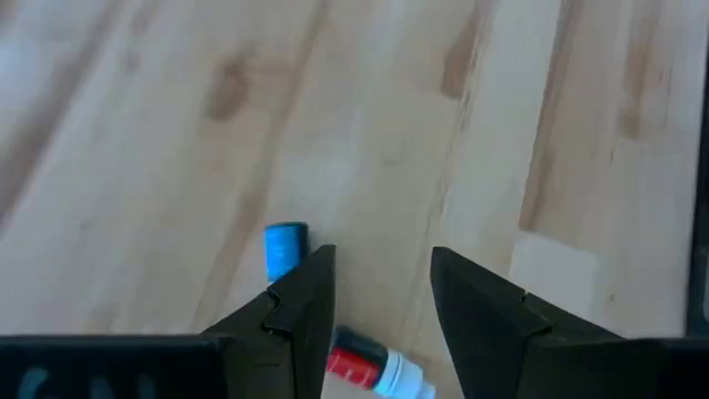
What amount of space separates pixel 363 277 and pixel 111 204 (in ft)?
0.390

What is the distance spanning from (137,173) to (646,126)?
272 millimetres

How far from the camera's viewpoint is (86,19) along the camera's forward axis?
17.5 centimetres

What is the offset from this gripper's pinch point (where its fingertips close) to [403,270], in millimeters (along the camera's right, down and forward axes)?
(12, 13, 61)

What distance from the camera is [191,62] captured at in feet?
0.581

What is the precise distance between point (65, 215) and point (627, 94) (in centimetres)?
29.9

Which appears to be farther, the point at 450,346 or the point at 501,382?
the point at 450,346

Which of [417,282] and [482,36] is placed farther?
[482,36]

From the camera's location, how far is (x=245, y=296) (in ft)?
0.523

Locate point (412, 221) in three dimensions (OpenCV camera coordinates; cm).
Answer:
(2.7, 0.9, 17.6)

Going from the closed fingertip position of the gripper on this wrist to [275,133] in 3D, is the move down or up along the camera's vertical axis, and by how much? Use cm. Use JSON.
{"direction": "up", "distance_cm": 5.3}

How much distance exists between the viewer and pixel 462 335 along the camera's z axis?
84mm

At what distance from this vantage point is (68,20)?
17.3 cm

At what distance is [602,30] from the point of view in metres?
0.214

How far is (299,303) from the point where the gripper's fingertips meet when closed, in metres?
0.046

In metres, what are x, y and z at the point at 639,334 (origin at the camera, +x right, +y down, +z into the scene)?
(0.143, 0.066, 0.179)

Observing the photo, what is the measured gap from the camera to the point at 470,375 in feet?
0.265

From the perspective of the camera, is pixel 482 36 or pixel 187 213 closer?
pixel 187 213

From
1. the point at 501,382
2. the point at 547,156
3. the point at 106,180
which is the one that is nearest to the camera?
the point at 501,382

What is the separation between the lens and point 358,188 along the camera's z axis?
0.175 m

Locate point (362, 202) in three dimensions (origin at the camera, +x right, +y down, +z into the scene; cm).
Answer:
(0.3, 0.0, 17.4)

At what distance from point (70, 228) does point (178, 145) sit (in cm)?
5.8

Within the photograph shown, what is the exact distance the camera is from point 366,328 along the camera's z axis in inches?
6.41

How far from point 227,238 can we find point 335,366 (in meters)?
0.073

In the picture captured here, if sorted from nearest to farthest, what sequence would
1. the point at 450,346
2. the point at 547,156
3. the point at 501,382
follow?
the point at 501,382, the point at 450,346, the point at 547,156

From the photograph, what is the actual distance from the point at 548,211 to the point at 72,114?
9.35 inches

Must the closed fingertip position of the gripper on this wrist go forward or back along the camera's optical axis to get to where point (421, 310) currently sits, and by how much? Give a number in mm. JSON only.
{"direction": "forward", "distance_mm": 58}
